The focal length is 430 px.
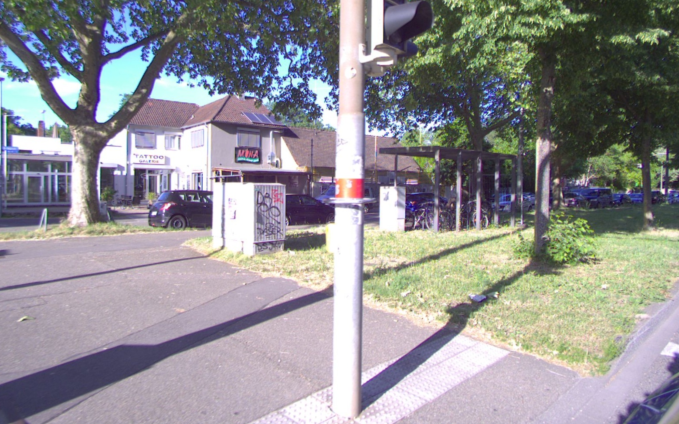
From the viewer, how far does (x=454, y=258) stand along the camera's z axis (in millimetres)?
8793

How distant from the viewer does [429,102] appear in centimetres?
2620

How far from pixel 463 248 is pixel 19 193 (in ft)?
117

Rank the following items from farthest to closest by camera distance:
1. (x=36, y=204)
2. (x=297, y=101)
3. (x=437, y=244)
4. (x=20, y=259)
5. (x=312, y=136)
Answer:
(x=312, y=136)
(x=36, y=204)
(x=297, y=101)
(x=437, y=244)
(x=20, y=259)

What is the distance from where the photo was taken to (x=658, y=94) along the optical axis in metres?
14.2

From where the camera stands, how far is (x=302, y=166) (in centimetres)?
3571

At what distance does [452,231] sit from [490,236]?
1.33 m

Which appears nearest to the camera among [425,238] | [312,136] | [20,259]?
[20,259]

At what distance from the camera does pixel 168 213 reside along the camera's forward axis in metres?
13.9

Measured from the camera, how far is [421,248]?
9.84 m

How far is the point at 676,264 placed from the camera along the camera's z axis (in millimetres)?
8463

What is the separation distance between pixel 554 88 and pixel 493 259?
346cm

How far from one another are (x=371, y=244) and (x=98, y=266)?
571cm

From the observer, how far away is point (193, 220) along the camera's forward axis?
1446cm

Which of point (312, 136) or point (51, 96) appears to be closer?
point (51, 96)

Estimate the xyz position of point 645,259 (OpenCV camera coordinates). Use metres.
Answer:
(5.81, 0.85, 8.77)

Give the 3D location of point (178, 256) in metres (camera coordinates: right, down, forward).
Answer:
(-3.14, 0.84, 8.22)

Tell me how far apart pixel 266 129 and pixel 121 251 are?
28.2 m

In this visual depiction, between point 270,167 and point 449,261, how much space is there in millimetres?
28737

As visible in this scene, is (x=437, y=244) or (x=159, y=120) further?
(x=159, y=120)

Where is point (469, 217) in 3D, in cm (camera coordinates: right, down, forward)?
(458, 17, 1580)

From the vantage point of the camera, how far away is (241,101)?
3810cm

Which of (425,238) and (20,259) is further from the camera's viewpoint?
(425,238)
